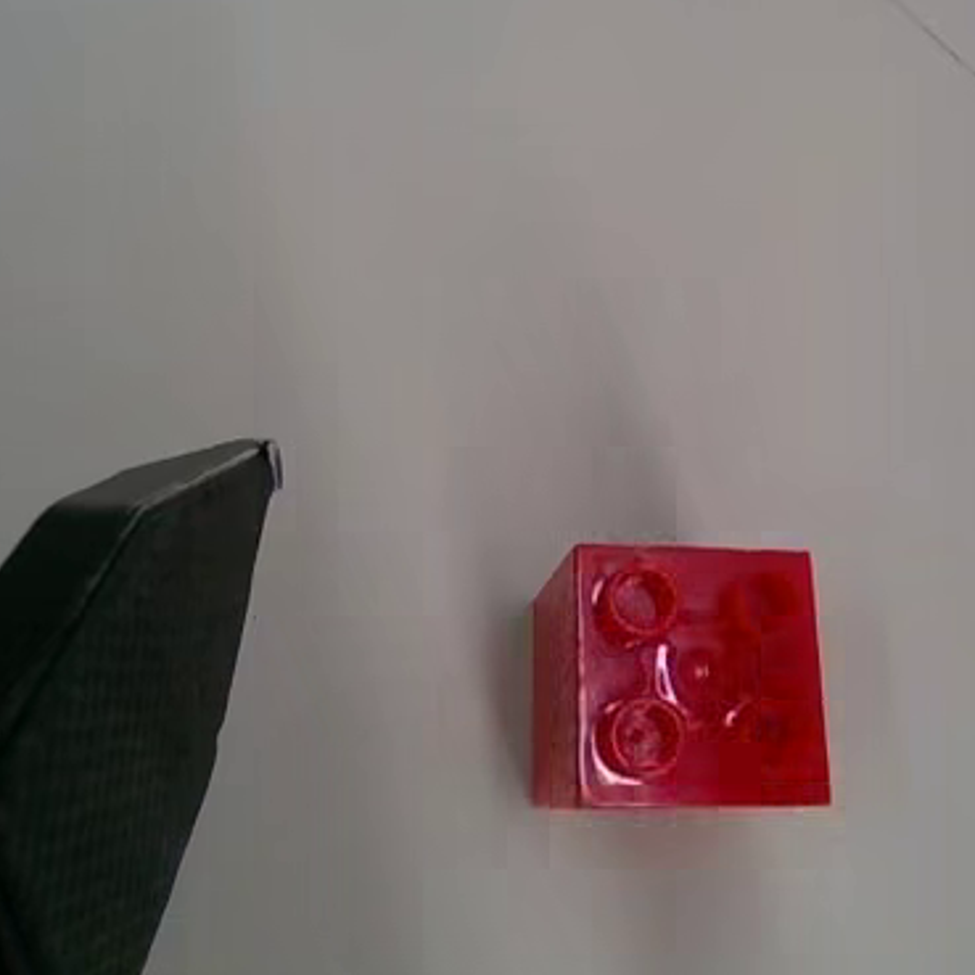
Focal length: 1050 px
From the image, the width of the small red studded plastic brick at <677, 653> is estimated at 3.6 centimeters.
